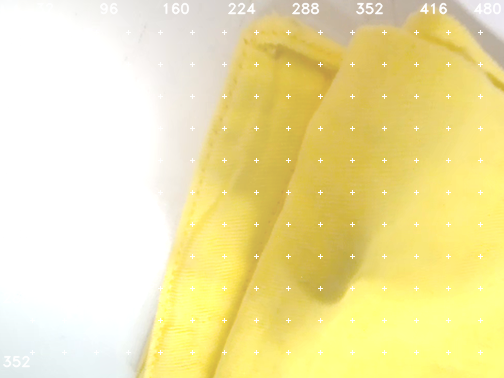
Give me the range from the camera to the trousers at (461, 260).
Roughly 125 millimetres.
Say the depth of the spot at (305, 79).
Roughly 129 millimetres.
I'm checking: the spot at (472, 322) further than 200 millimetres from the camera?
No.
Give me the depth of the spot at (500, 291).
Roughly 131 millimetres.
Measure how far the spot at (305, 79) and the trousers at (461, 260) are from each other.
Roughly 91 millimetres.
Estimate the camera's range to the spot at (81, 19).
Roughly 132 millimetres.
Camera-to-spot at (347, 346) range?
Roughly 136 millimetres.
